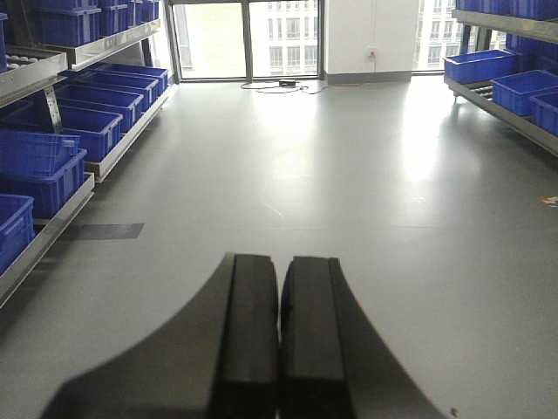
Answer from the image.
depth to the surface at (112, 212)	2.12 metres.
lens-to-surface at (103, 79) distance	3.08 metres.
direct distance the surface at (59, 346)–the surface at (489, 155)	2.41 metres.
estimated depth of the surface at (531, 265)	1.63 metres.
